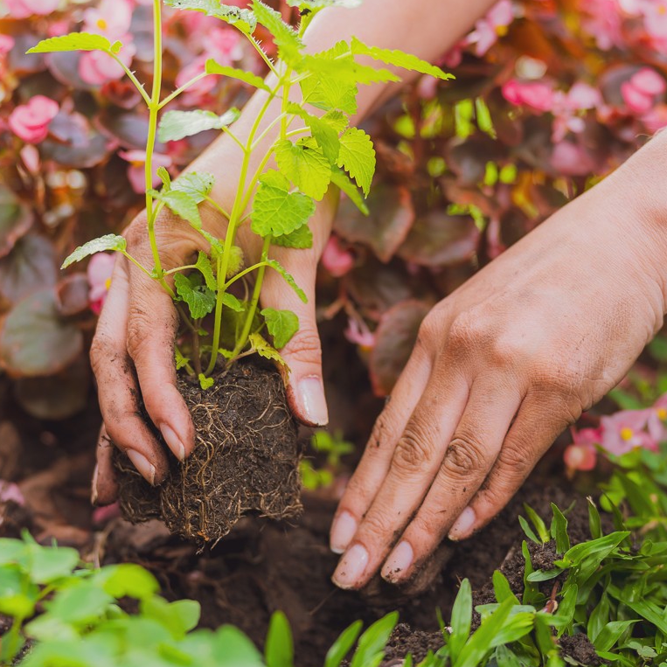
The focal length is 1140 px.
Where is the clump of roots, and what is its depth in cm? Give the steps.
Position in the image: (225, 459)
Endpoints: (164, 522), (283, 385)
Size in pixels = √((283 − 164)² + (522 − 385)²) = 181 px
Physical size ≈ 6.8 cm
Depth = focal length × physical size ÷ size in pixels = 1140 × 6.8 ÷ 181 = 42.8 cm
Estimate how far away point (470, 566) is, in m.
0.473
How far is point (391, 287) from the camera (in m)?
0.536
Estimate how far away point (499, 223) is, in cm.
55.2
